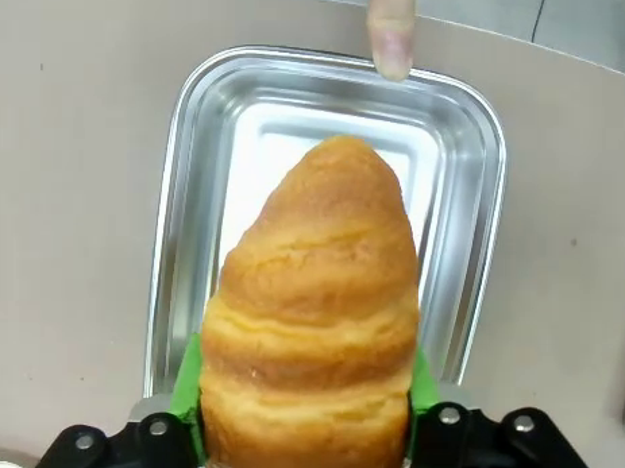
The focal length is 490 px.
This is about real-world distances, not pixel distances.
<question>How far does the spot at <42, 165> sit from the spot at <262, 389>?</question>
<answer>Approximately 198 mm</answer>
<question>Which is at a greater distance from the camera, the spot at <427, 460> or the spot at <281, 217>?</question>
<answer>The spot at <281, 217></answer>
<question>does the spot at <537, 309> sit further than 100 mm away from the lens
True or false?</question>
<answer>True</answer>
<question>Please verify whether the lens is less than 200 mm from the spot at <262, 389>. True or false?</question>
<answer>True</answer>
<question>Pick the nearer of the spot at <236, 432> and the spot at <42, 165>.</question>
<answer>The spot at <236, 432></answer>
